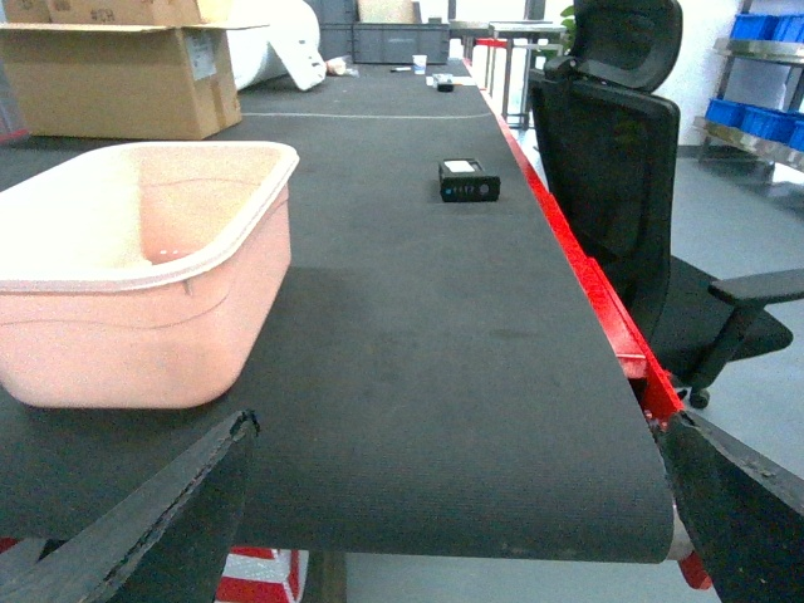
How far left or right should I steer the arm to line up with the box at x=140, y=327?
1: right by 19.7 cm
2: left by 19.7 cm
2: left by 19.7 cm
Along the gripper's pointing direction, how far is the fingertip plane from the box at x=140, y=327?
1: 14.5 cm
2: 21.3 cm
2: 21.3 cm
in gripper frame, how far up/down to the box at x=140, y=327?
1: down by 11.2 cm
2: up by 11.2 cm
1: down by 11.2 cm
